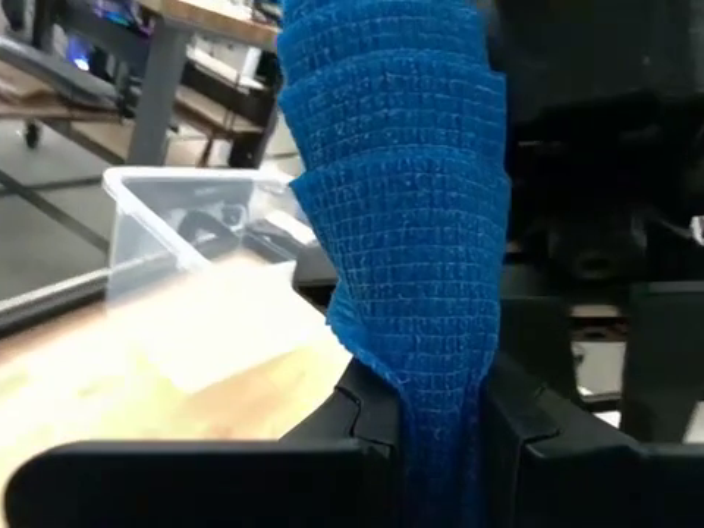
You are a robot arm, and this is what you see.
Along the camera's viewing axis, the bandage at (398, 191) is 8 cm out.
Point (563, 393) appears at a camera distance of 12 cm.
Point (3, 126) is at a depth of 267 cm.
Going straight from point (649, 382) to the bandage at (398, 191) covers 8 cm.
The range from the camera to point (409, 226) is 8 cm.
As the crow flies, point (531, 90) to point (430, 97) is 2 cm.
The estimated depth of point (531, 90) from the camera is 9 cm.
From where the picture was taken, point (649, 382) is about 11 cm away.
